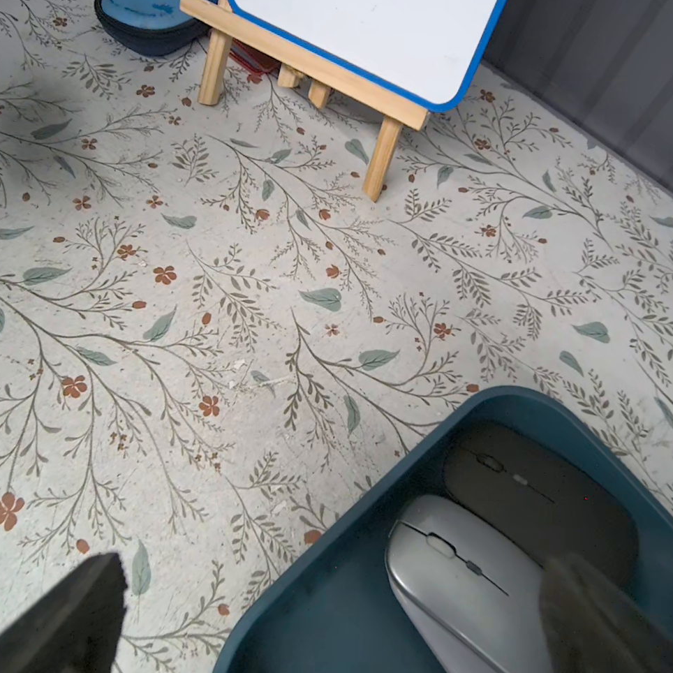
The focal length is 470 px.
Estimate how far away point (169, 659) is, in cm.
24.8
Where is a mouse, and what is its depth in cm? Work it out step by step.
Position in the image: (538, 500)
Opposite edges: (515, 543), (574, 466)
Span in pixels = √((574 − 515)² + (543 − 466)²) = 97 px
True span ≈ 5.7 cm
Depth = focal length × true span ÷ span in pixels = 470 × 5.7 ÷ 97 = 27.6 cm
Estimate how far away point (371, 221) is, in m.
0.412
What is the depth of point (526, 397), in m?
0.280
